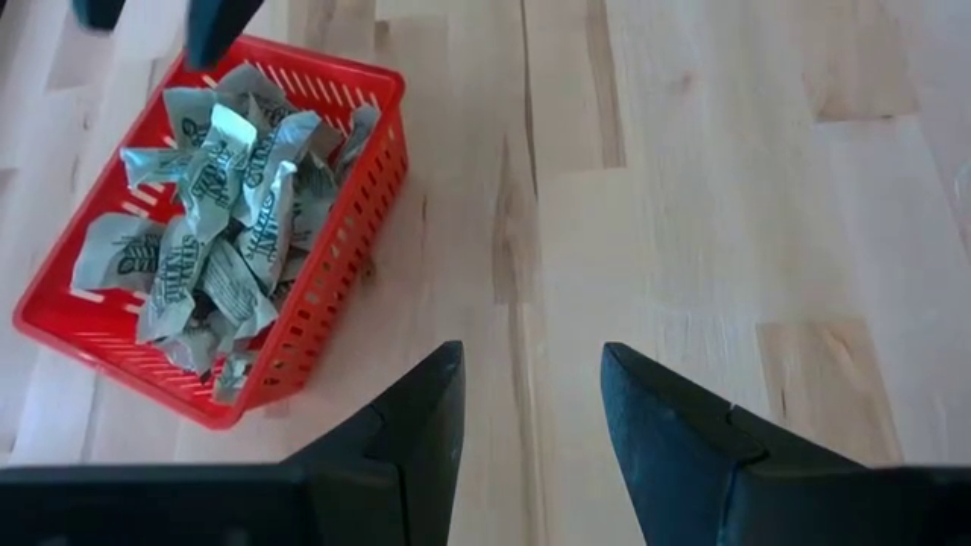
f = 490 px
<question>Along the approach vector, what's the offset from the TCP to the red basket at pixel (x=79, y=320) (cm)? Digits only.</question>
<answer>9.0</answer>
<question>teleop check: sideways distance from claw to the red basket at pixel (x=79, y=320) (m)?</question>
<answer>0.185 left</answer>
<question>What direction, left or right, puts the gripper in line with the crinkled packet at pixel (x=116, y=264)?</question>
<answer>left</answer>
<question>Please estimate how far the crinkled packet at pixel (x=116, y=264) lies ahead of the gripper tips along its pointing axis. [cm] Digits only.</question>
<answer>9.4</answer>
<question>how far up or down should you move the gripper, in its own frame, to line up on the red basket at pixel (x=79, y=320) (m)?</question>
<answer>0.032 down</answer>
